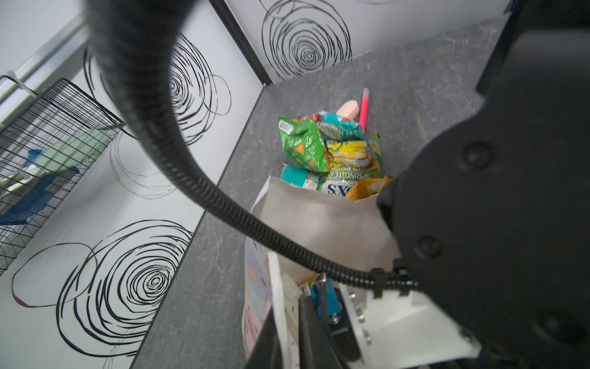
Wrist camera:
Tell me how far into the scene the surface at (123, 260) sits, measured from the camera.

50.7 centimeters

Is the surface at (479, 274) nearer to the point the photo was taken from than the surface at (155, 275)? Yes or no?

yes

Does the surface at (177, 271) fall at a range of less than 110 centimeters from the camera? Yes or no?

yes

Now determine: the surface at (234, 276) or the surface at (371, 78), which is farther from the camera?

the surface at (371, 78)

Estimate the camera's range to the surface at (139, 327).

53.3 centimeters

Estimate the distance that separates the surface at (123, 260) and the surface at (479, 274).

66.7 centimeters

